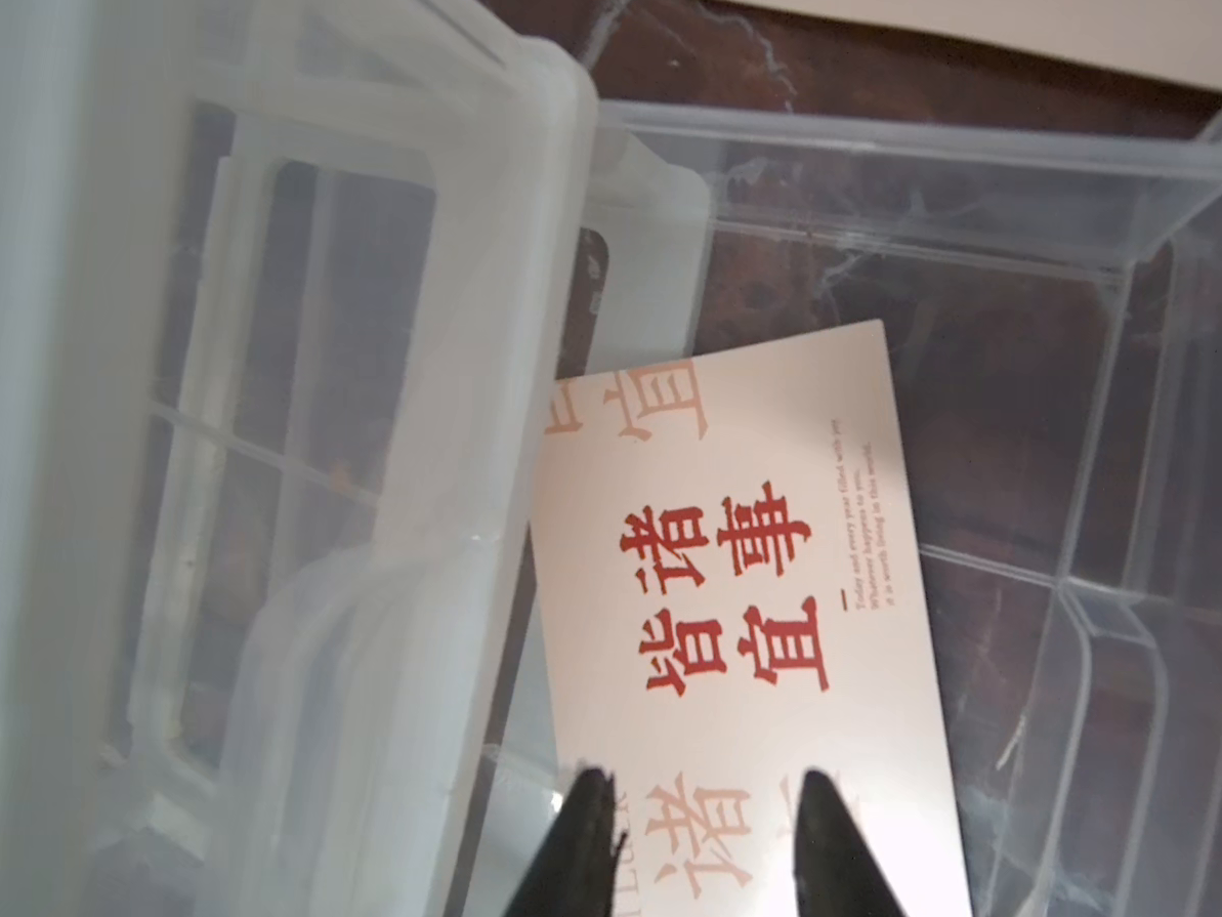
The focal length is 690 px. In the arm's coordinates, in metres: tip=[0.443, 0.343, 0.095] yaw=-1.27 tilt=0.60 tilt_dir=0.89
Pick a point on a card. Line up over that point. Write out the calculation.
Card: at (730, 590)
Where the gripper would land: (810, 643)
Gap right in the picture ~ -0.019 m
Gap up in the picture ~ 0.010 m
Picture right, in the arm's axes = (cos(yaw), sin(yaw)) = (cos(-1.27), sin(-1.27)) = (0.296, -0.955)
Picture up, in the arm's axes = (-sin(yaw), cos(yaw)) = (0.955, 0.296)
Move = gap right * picture right + gap up * picture up = -0.019 * (0.296, -0.955) + 0.010 * (0.955, 0.296) = (0.004, 0.021) m
Target = tip + move = (0.443, 0.343) + (0.004, 0.021) = (0.447, 0.364) m
Distance to move = sqrt(0.004**2 + 0.021**2) = 0.021 m
Lined up already (within 0.02 m)? 0.021 >= 0.02, so no
